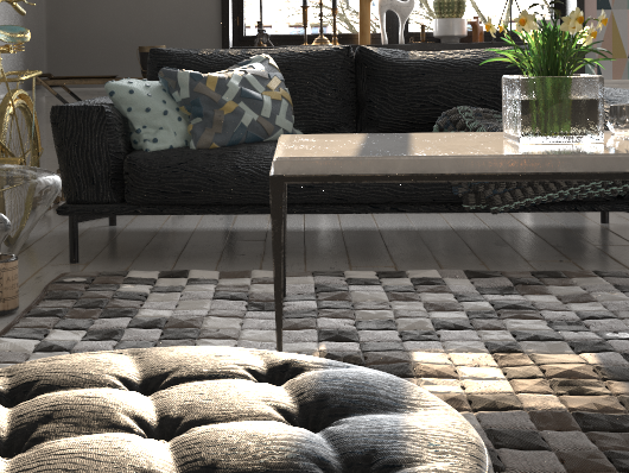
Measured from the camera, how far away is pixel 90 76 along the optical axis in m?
4.97

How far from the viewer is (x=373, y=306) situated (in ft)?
10.3

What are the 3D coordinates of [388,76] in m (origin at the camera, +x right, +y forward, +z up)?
(0.30, 4.27, 0.65)

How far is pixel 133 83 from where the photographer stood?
394cm

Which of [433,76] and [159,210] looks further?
[433,76]

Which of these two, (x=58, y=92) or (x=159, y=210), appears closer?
(x=159, y=210)

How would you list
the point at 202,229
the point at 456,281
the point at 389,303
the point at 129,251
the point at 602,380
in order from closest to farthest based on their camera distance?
the point at 602,380
the point at 389,303
the point at 456,281
the point at 129,251
the point at 202,229

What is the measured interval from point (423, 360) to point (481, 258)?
1.40 m

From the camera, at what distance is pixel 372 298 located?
127 inches

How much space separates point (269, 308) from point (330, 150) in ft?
2.13

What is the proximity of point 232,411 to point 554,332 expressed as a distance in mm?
1768

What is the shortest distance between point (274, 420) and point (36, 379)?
0.33m

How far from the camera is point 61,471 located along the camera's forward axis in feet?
3.47

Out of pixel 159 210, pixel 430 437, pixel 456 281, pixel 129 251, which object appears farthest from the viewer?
pixel 129 251

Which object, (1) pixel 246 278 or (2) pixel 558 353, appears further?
(1) pixel 246 278

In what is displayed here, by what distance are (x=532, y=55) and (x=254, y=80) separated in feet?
4.81

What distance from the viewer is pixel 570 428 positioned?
2.16m

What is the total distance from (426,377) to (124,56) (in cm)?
337

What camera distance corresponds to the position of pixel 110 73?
5.36 metres

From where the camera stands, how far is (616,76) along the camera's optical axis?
5.41 m

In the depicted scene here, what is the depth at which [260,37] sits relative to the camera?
5.41m

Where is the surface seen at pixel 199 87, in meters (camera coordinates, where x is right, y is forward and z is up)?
(-0.43, 3.92, 0.56)

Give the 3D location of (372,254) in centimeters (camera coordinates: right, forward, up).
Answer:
(21, 400, -6)
